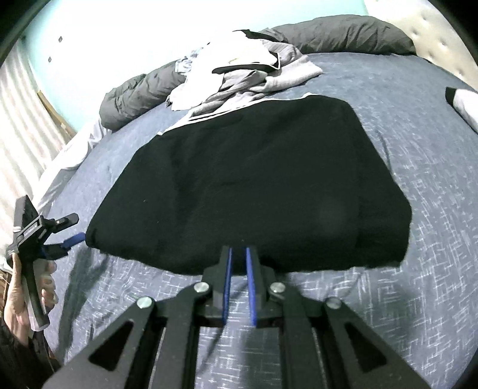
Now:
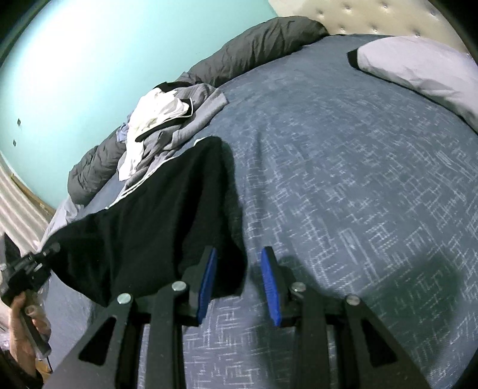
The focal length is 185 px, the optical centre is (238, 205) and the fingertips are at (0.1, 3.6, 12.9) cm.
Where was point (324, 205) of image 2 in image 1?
[450, 206]
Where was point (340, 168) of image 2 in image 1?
[455, 183]
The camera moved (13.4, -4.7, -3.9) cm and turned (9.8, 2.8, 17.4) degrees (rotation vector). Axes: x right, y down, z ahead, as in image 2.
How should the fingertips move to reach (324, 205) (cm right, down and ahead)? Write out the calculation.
In image 1: (450, 206)
Lens distortion: too large to triangulate
Estimated depth ≈ 14.2 cm
Right of the camera ≈ 7.2 cm
Down from the camera ≈ -0.1 cm
From the fingertips = (right, down, depth) − fingertips = (7.2, -0.1, 14.2) − (0.1, 3.6, 12.9) = (7.1, -3.7, 1.3) cm
If I closed now, would that point be between the fingertips? no
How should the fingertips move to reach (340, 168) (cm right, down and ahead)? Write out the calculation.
In image 1: (455, 183)
Lens distortion: too large to triangulate
Estimated depth ≈ 15.3 cm
Right of the camera ≈ 9.6 cm
Down from the camera ≈ -3.5 cm
From the fingertips = (right, down, depth) − fingertips = (9.6, -3.5, 15.3) − (0.1, 3.6, 12.9) = (9.5, -7.1, 2.4) cm
If I closed now, would that point be between the fingertips? no
